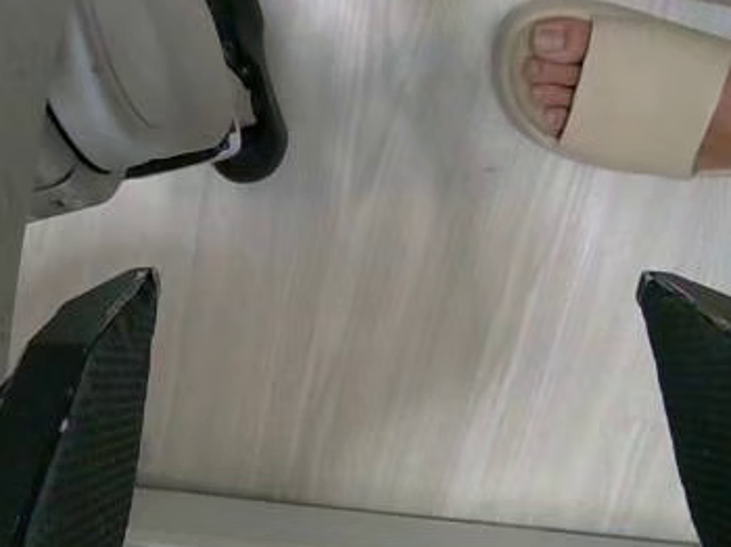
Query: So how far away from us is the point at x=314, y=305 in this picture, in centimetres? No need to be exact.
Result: 63
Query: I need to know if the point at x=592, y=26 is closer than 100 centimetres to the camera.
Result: Yes.
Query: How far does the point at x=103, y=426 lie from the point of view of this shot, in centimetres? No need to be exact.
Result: 9
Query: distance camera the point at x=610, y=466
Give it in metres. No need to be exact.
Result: 0.68
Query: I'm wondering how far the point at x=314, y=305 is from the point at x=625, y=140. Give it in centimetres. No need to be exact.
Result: 25
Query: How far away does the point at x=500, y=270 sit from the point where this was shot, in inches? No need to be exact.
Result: 24
